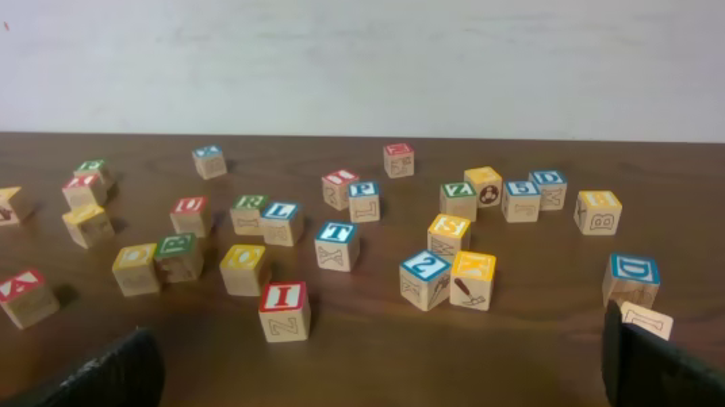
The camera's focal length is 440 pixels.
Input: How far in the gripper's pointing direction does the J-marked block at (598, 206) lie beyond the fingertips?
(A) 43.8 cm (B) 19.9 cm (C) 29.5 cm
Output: (C) 29.5 cm
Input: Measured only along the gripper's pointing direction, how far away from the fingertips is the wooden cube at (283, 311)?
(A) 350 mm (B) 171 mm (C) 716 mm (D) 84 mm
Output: (B) 171 mm
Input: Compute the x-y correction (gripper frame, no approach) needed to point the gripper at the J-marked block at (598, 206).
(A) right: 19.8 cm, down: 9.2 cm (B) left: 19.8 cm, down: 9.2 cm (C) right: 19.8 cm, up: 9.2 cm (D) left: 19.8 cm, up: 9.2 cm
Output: (A) right: 19.8 cm, down: 9.2 cm
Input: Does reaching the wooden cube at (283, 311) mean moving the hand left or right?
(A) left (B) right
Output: (A) left
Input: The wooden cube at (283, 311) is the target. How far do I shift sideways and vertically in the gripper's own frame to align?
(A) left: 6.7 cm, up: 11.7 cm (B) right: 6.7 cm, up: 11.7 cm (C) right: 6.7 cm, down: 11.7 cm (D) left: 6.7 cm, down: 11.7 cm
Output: (D) left: 6.7 cm, down: 11.7 cm
